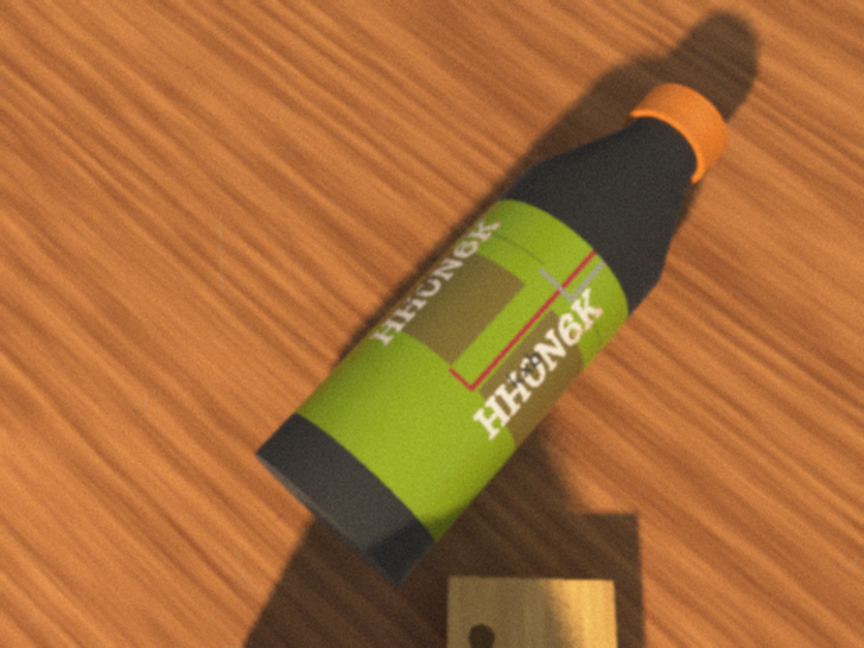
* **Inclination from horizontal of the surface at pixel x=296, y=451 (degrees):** 30
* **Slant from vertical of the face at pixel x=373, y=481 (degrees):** 73
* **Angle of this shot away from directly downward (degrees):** 21
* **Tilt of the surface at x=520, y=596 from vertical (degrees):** 90
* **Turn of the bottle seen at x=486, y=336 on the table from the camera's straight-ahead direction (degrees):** 42
